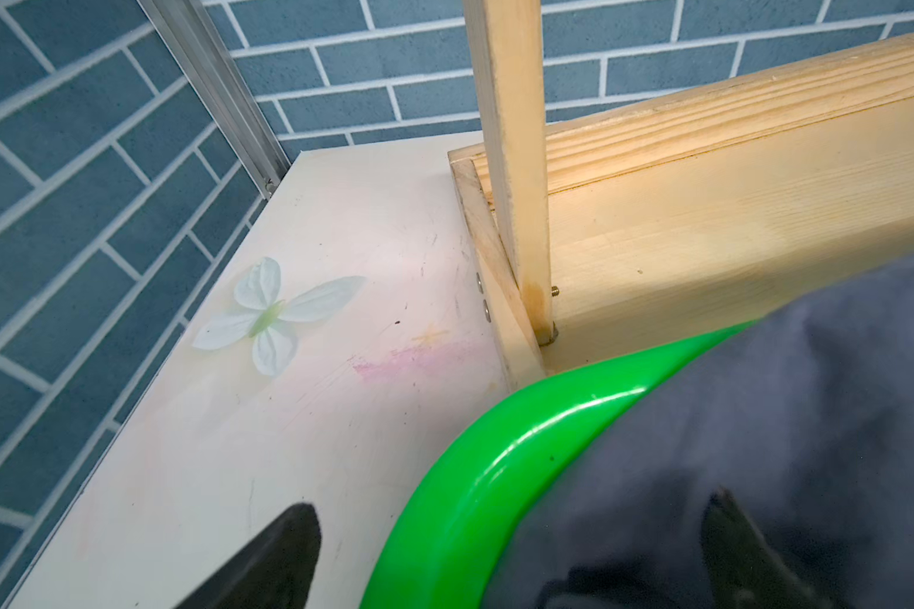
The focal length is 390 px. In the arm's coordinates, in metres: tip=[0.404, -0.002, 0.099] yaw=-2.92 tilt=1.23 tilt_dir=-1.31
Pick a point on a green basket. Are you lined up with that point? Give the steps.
Green basket: pixel (482, 485)
Going straight down, the gripper lands at: (507, 506)
Offset right in the picture ~ -0.005 m
Offset up in the picture ~ 0.001 m
Picture right, in the arm's axes = (cos(yaw), sin(yaw)) = (cos(-2.92), sin(-2.92)) = (-0.976, -0.220)
Picture up, in the arm's axes = (-sin(yaw), cos(yaw)) = (0.220, -0.976)
Move = offset right * picture right + offset up * picture up = -0.005 * (-0.976, -0.220) + 0.001 * (0.220, -0.976) = (0.005, 0.000) m
Goal = tip + move = (0.404, -0.002) + (0.005, 0.000) = (0.409, -0.002) m
Distance to move = sqrt(0.005**2 + 0.000**2) = 0.005 m
Lined up (within 0.02 m)? 0.005 < 0.02, so yes
